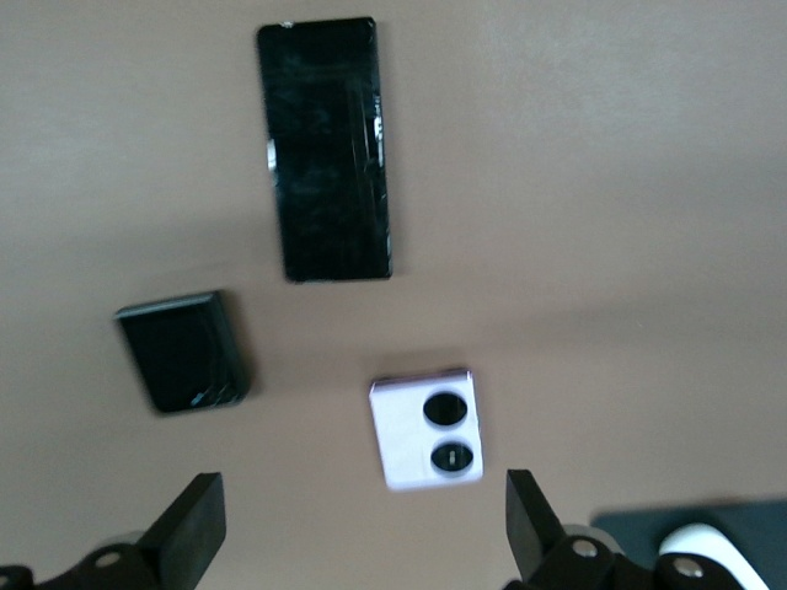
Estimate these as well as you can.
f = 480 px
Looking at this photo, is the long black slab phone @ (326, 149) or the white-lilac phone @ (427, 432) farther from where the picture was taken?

That's the white-lilac phone.

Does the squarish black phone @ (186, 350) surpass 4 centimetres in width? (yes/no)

yes

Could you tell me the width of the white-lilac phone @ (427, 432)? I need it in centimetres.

roughly 7.6 centimetres

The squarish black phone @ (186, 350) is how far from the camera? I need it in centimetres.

33.5 centimetres.

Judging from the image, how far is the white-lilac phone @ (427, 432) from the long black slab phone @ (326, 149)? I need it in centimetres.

I'd say 20.9 centimetres.

